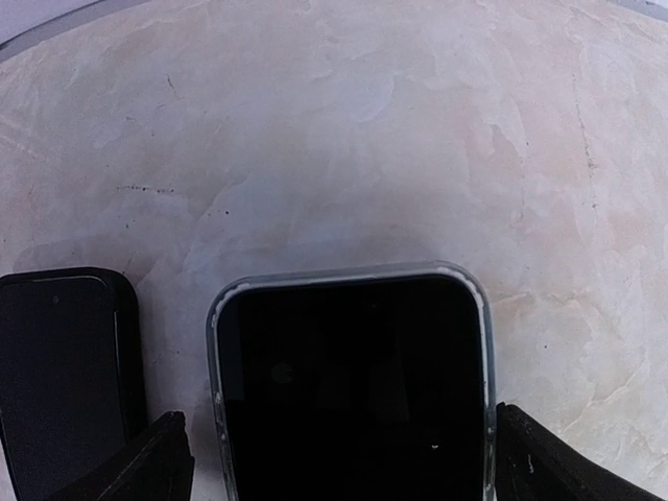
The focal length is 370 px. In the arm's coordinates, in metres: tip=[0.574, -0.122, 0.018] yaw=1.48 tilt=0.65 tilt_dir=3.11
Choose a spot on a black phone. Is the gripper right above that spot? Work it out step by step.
Black phone: at (350, 387)
Where the gripper would land: (339, 433)
Offset right in the picture ≈ 0.004 m
Offset up in the picture ≈ 0.014 m
Picture right, in the arm's axes = (cos(yaw), sin(yaw)) = (cos(1.48), sin(1.48)) = (0.091, 0.996)
Picture up, in the arm's axes = (-sin(yaw), cos(yaw)) = (-0.996, 0.091)
Move = offset right · picture right + offset up · picture up = 0.004 · (0.091, 0.996) + 0.014 · (-0.996, 0.091) = (-0.014, 0.005) m
Target = tip + move = (0.574, -0.122) + (-0.014, 0.005) = (0.560, -0.117) m
Length of the move = √((-0.014)² + 0.005²) = 0.015 m
Lined up (within 0.02 m)? 0.015 < 0.02, so yes
